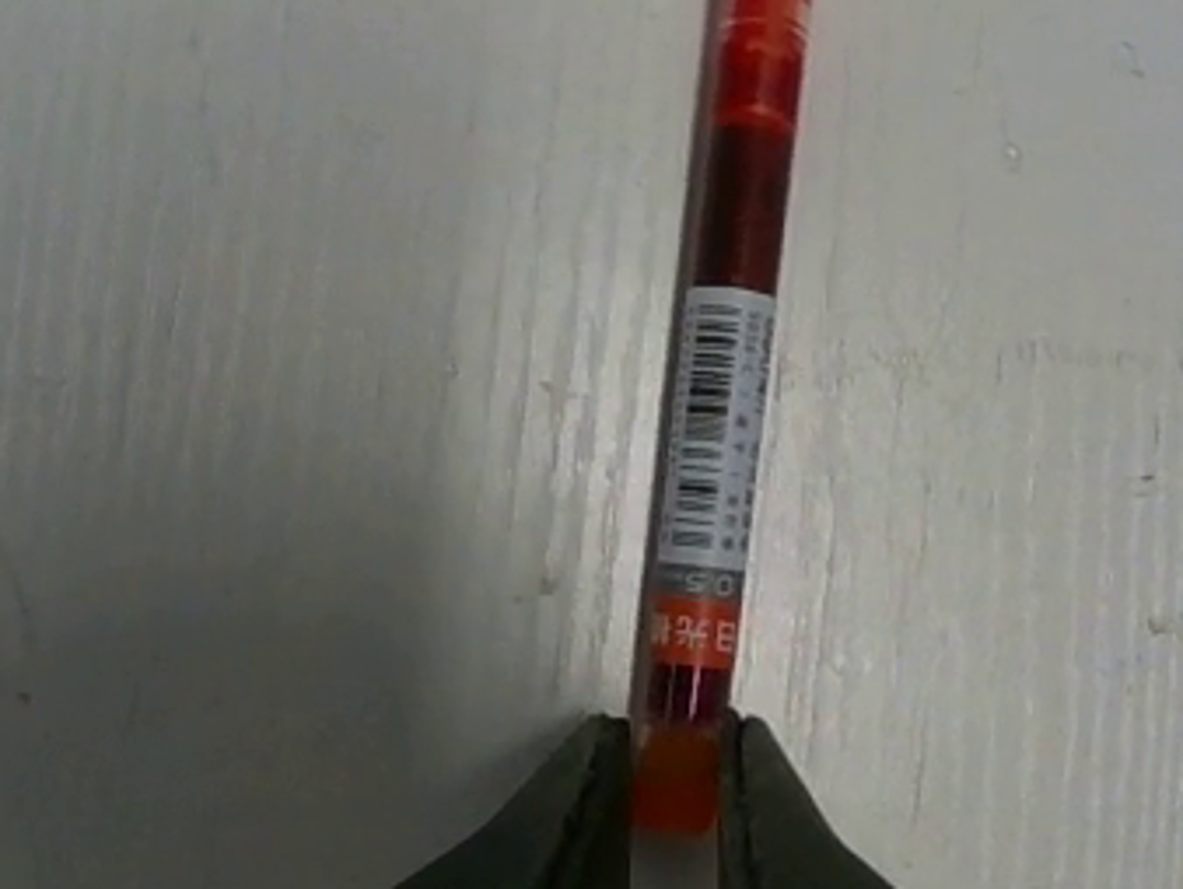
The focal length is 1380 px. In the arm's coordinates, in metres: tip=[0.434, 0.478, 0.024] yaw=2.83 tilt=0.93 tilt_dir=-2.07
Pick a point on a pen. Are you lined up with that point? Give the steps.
Pen: pixel (747, 162)
Where the gripper would land if it went straight down: (671, 746)
Gap right in the image ≈ 0.007 m
Gap up in the image ≈ 0.063 m
Image right, in the arm's axes = (cos(yaw), sin(yaw)) = (cos(2.83), sin(2.83)) = (-0.952, 0.307)
Image up, in the arm's axes = (-sin(yaw), cos(yaw)) = (-0.307, -0.952)
Move = gap right * image right + gap up * image up = 0.007 * (-0.952, 0.307) + 0.063 * (-0.307, -0.952) = (-0.026, -0.058) m
Target = tip + move = (0.434, 0.478) + (-0.026, -0.058) = (0.408, 0.420) m
Distance to move = sqrt((-0.026)^2 + (-0.058)^2) = 0.064 m
Lined up (within 0.02 m)? 0.064 >= 0.02, so no
